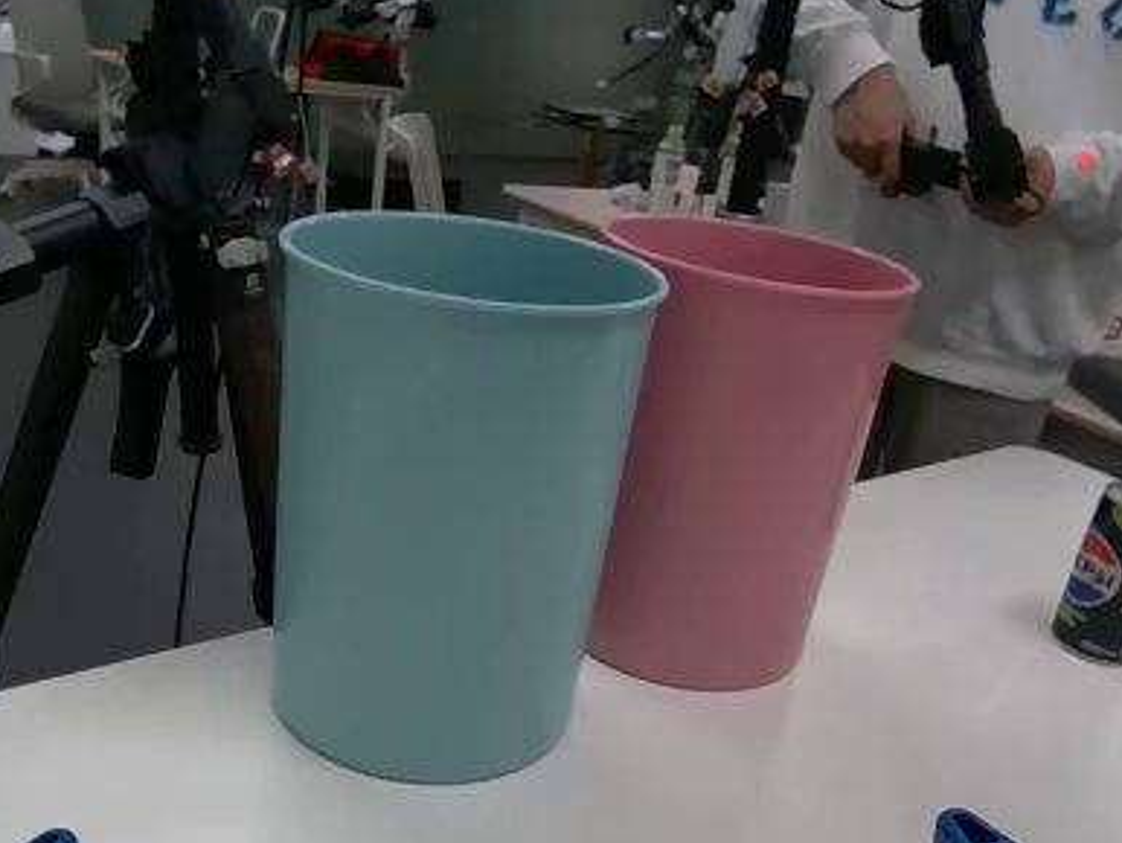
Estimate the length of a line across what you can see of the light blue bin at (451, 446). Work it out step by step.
Physical span ~ 13.2 cm
Edge pixels: (281, 495), (615, 502)
Span in the image = sqrt((615 - 281)**2 + (502 - 495)**2) = 334 px
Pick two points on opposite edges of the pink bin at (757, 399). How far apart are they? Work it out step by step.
Physical span ~ 23.9 cm
Edge pixels: (744, 687), (764, 231)
Span in the image = sqrt((764 - 744)**2 + (687 - 231)**2) = 456 px
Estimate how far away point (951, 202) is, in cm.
108.7
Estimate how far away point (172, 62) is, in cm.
57.5
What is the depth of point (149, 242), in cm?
56.9
